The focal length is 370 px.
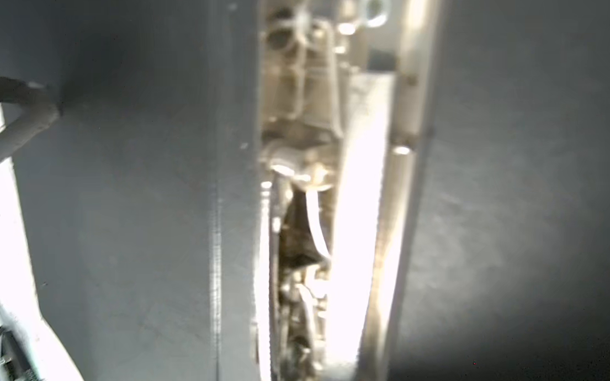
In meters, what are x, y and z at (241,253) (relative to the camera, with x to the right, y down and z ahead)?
(-0.017, 0.016, 0.097)

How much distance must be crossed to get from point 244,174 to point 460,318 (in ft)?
0.177

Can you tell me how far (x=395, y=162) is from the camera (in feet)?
0.213

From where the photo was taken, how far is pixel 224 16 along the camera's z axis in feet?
0.266

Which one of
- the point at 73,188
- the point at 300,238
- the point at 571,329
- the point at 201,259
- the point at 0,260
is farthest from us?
the point at 0,260

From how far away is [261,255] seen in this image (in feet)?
0.299

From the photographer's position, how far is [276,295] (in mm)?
88

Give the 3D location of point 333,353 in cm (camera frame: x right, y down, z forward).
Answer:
(0.6, 3.4, 8.0)

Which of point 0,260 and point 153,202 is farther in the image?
point 0,260

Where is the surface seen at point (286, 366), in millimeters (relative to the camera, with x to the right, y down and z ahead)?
(-5, 41, 90)

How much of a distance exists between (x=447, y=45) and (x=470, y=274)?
0.110ft

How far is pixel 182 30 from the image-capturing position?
0.089 m

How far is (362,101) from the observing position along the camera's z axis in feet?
0.218

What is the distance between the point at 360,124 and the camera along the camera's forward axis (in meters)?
0.067

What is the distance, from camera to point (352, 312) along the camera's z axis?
76mm

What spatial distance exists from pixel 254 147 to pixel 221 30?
2.5 centimetres

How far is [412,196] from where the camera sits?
0.065 m

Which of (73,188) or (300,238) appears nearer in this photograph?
(300,238)

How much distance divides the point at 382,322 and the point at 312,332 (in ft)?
0.060

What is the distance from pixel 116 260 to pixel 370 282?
11.4cm

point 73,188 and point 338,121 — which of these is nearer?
point 338,121

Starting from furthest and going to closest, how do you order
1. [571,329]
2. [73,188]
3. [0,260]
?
[0,260] → [73,188] → [571,329]
